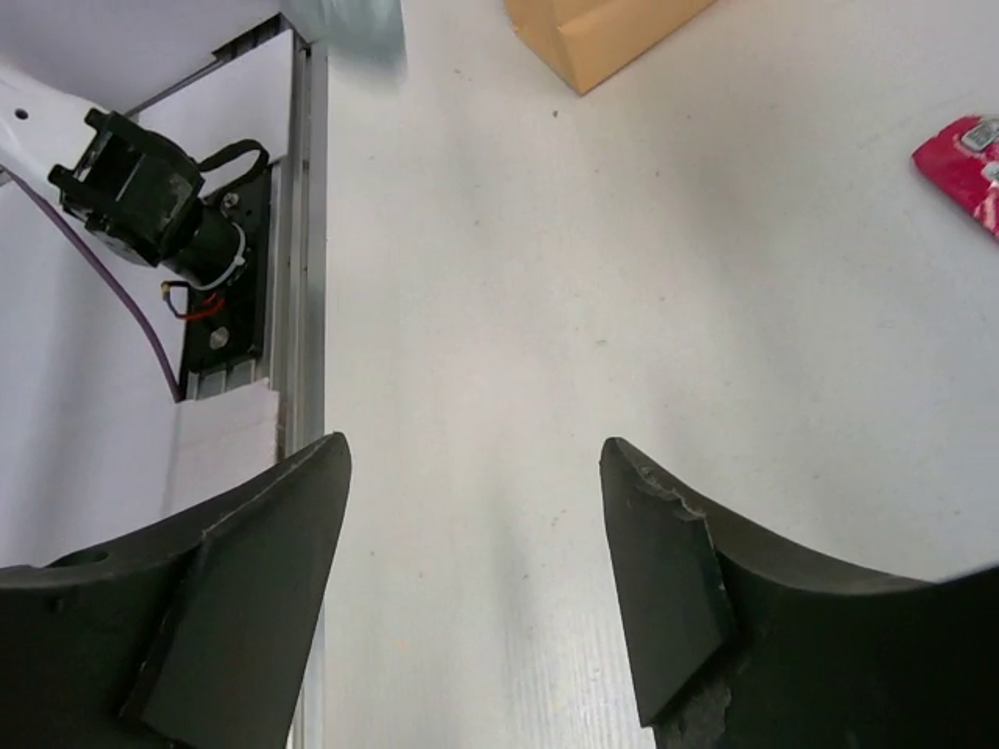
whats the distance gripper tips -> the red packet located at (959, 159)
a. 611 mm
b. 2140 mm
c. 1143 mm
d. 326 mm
d
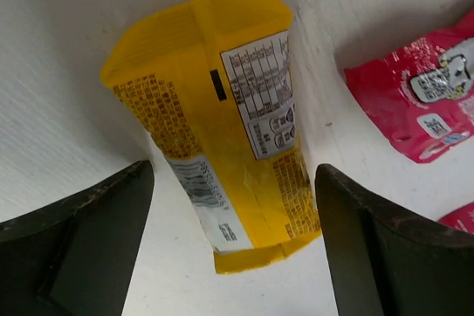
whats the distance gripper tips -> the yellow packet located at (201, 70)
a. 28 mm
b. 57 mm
b
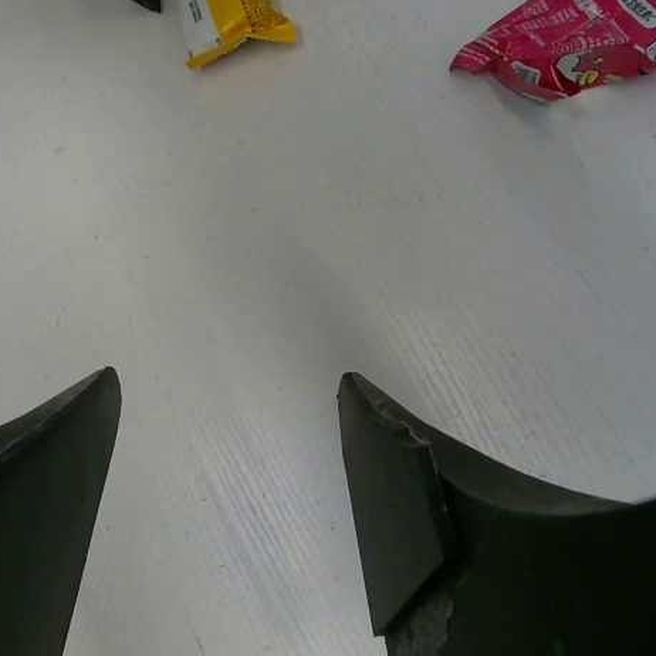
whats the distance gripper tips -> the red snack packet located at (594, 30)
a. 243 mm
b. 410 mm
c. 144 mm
a
